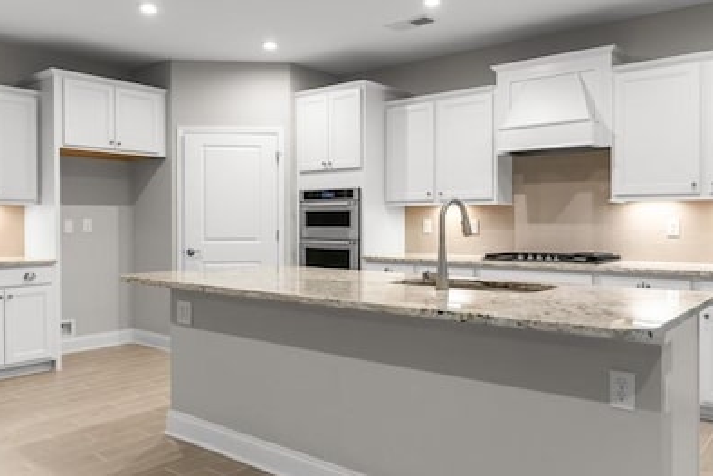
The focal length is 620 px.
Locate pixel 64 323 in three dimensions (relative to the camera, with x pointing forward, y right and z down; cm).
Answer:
(574, -259, 76)

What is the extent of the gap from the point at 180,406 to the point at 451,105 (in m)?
3.08

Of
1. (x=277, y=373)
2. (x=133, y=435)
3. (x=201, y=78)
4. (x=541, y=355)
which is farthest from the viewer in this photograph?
(x=201, y=78)

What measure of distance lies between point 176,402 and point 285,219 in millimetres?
2542

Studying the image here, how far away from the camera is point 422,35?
4938mm

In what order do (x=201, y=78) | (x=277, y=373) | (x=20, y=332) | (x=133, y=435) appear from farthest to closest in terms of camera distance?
(x=201, y=78) → (x=20, y=332) → (x=133, y=435) → (x=277, y=373)

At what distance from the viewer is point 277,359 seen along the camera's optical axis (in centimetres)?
295

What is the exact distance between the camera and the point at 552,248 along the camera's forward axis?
4798 millimetres

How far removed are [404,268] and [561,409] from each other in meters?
3.03

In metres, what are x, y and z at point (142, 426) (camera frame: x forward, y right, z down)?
(3.72, -1.24, 1.09)

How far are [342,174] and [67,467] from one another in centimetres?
316

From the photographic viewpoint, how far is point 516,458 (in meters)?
2.13

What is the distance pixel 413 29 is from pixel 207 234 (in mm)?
2607

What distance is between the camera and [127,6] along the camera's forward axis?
14.4 feet

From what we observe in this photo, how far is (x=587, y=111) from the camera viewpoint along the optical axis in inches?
164

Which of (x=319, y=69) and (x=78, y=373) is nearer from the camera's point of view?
(x=78, y=373)

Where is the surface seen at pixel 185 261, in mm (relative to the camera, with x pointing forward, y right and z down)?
(5764, -1544, 211)

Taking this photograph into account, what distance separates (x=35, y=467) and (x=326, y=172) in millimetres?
3279

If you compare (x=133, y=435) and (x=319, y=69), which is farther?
(x=319, y=69)

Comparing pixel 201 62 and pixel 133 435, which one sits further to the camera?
pixel 201 62

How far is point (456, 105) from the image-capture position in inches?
197

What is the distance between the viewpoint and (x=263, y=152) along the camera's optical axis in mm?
5776

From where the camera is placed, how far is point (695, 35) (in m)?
4.07
